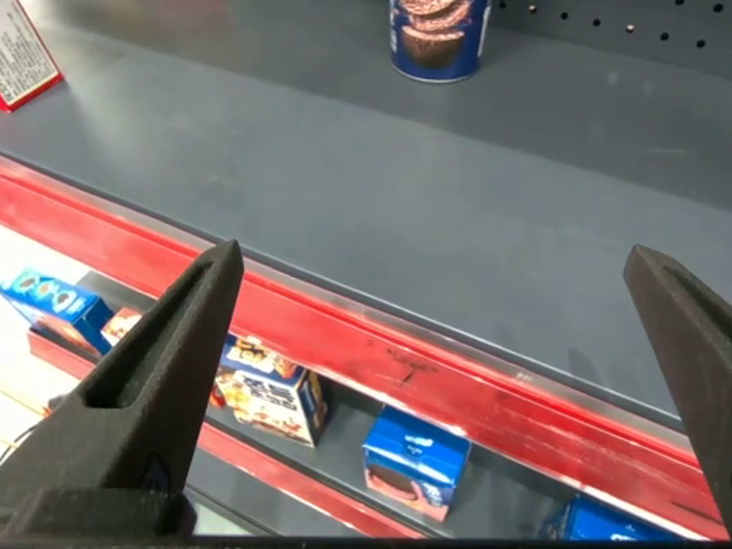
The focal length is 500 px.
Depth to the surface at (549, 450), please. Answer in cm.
Estimated at 25.9 cm.

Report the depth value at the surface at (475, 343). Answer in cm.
Approximately 26.2 cm.

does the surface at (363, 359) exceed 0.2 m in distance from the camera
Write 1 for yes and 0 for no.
1

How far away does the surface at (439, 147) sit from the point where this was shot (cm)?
Roughly 35.2 cm.

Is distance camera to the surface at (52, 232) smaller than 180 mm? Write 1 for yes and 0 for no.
0

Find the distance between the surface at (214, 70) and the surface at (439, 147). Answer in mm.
I get 198 mm.

